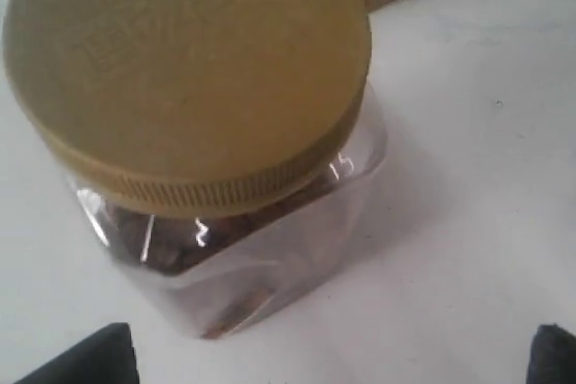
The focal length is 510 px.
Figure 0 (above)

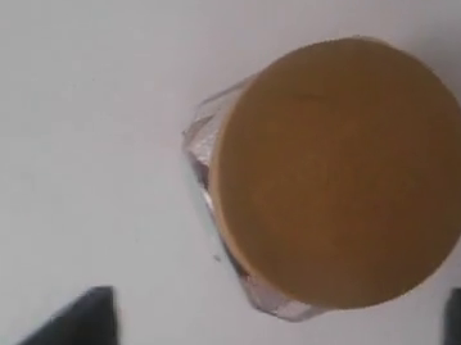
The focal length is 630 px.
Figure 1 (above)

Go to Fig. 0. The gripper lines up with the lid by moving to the left.
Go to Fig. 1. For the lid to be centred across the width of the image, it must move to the left.
